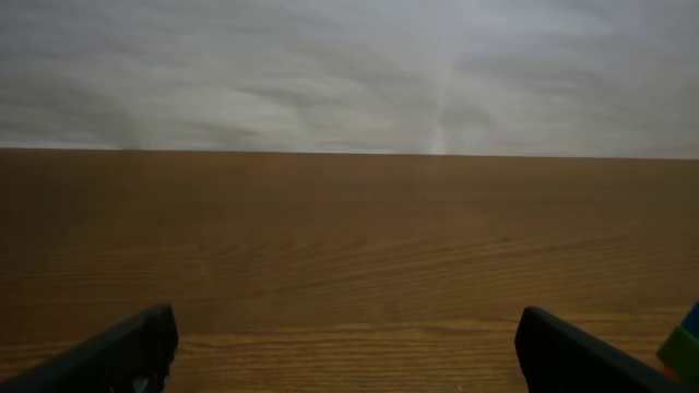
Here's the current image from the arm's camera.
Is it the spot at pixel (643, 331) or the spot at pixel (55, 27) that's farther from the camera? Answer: Checking the spot at pixel (643, 331) against the spot at pixel (55, 27), the farther from the camera turns out to be the spot at pixel (55, 27).
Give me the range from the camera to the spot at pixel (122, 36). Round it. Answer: From the look of it, the spot at pixel (122, 36) is 0.52 meters from the camera.
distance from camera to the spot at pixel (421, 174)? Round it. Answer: Looking through the camera, the spot at pixel (421, 174) is about 0.59 meters away.
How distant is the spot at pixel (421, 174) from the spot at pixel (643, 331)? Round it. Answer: The estimated distance from the spot at pixel (421, 174) to the spot at pixel (643, 331) is 0.35 meters.
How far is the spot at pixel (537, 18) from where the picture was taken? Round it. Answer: The distance between the lens and the spot at pixel (537, 18) is 0.57 meters.
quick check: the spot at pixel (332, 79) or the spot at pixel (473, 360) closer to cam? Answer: In the depth comparison of the spot at pixel (332, 79) and the spot at pixel (473, 360), the closer one is the spot at pixel (473, 360).
